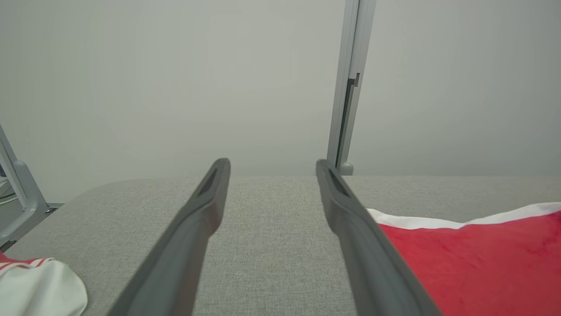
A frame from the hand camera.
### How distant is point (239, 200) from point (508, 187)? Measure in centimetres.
44.4

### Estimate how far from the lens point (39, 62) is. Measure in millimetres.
529

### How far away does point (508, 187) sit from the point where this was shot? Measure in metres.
0.368

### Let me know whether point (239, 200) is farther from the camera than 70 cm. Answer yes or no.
No.

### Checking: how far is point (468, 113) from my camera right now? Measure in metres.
0.609

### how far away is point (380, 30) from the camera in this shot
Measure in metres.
0.516

